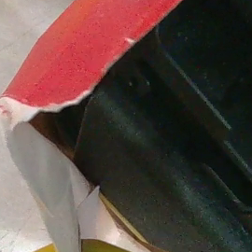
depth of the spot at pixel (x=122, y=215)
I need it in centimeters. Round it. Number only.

11

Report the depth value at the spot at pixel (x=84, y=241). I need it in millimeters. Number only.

87

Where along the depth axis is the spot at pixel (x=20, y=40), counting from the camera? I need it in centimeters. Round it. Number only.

33

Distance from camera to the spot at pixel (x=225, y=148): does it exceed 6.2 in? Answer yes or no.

no

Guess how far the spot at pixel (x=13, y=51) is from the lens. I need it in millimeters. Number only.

323

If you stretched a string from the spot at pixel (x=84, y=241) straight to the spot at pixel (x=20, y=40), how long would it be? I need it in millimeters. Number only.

277

